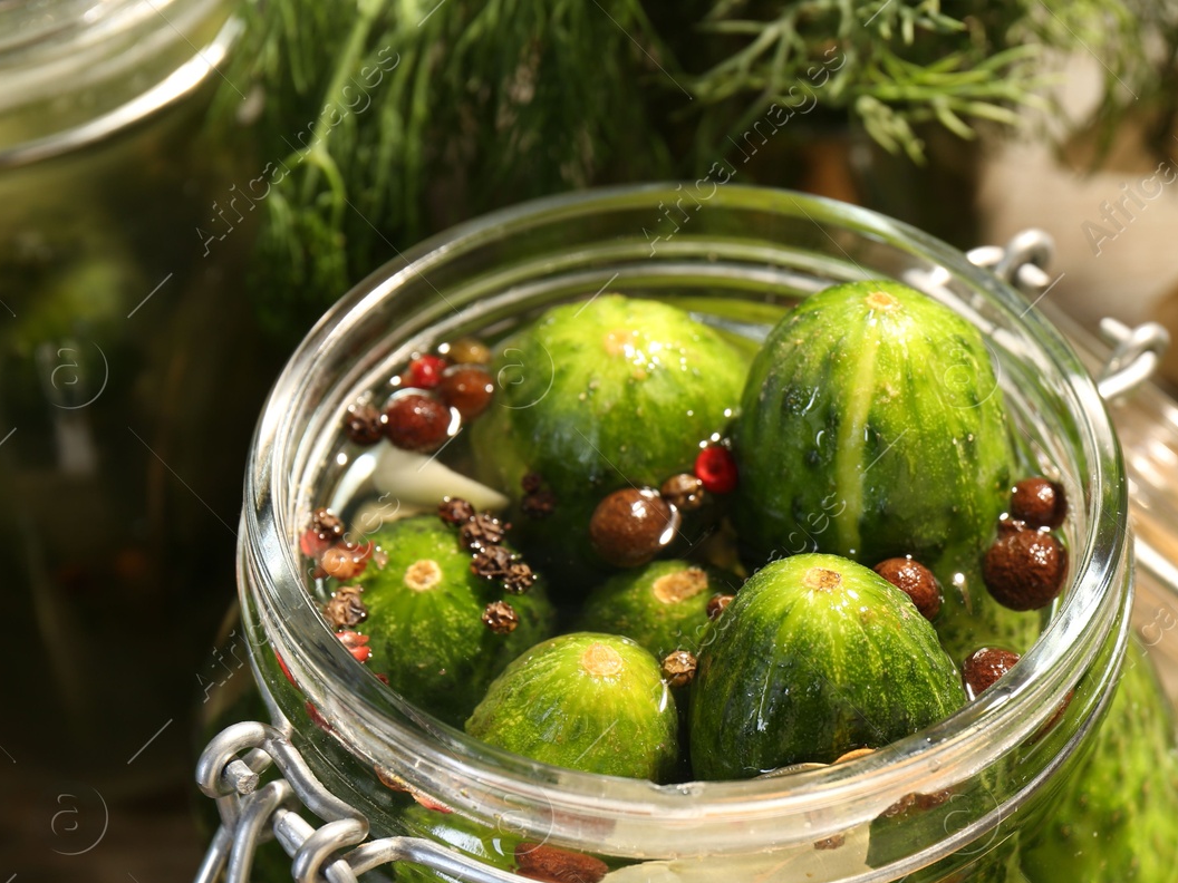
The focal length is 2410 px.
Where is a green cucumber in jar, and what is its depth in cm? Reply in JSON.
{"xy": [1114, 838], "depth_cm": 26.2}
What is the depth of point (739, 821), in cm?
22.5
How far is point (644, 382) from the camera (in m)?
0.255
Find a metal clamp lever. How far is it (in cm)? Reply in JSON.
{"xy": [1040, 282], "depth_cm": 28.9}
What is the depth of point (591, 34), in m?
0.323
